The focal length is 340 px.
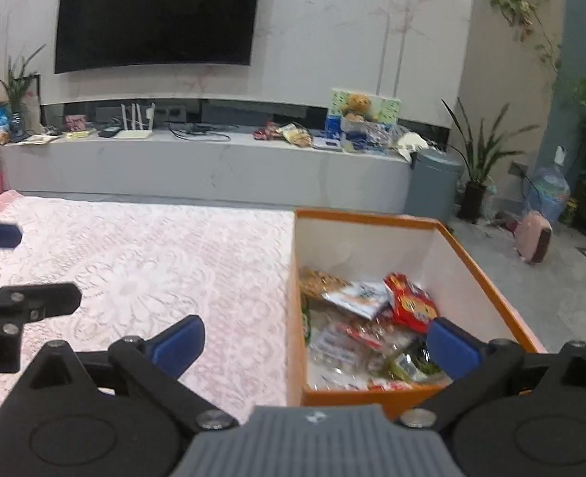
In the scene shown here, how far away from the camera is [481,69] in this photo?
1.660m

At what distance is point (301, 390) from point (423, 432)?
18.4 centimetres

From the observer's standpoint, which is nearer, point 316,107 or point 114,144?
point 114,144

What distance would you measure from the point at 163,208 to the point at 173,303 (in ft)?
1.024

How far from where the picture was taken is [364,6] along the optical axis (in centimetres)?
152.3

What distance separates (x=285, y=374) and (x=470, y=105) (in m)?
1.995

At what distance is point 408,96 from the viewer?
175.9 cm

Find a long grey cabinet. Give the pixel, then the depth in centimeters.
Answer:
(207, 170), 168.8 centimeters

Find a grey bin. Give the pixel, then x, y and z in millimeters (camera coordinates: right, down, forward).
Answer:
(431,184), at (641, -254, 1516)

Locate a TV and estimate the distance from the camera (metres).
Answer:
[156, 8], 1.411 metres

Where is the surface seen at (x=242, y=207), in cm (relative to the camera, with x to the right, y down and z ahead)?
(-26.0, -16.0, 178.5)

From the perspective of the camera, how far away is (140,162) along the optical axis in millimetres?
1652

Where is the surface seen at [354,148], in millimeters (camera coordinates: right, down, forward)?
(306, -453, 1686)

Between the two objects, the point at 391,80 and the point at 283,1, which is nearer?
the point at 283,1

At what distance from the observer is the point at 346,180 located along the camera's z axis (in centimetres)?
171.6

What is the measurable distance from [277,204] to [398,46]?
1094 millimetres

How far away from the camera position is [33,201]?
2.189ft

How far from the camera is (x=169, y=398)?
64 mm

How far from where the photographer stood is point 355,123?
167.8 cm

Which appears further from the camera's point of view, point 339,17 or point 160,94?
point 160,94

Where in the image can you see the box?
(526, 341)
